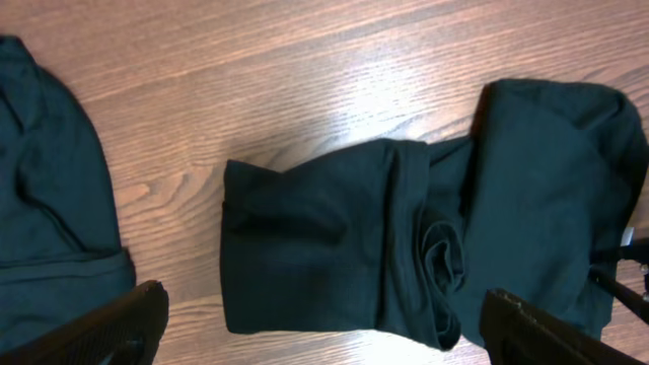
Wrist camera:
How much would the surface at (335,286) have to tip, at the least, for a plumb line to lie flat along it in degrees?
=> Roughly 82 deg.
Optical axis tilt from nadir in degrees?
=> Roughly 5 deg.
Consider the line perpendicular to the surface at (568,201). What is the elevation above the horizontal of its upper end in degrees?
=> Roughly 64 deg.
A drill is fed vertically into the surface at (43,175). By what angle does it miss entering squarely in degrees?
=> Roughly 22 deg.
